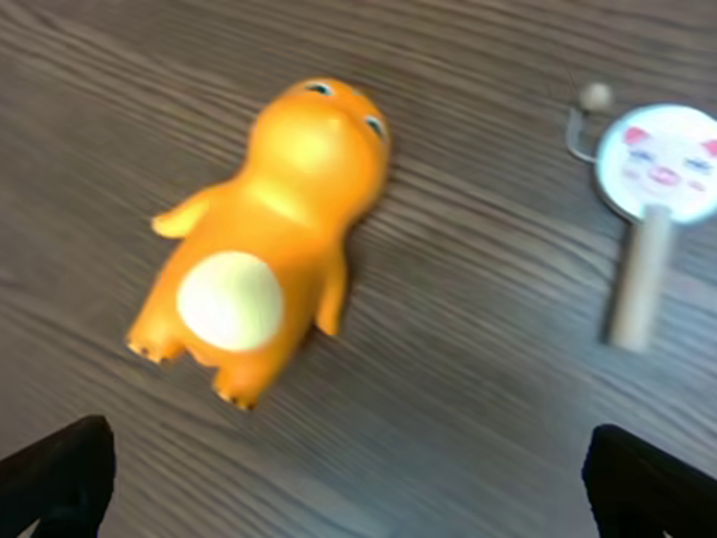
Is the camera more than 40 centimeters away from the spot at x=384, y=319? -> no
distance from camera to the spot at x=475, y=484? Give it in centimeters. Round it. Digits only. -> 22
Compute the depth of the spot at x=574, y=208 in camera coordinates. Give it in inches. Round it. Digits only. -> 9
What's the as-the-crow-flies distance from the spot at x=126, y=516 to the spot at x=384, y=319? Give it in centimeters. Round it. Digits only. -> 19
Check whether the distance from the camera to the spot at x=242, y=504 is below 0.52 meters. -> yes
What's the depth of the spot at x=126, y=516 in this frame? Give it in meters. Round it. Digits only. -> 0.27
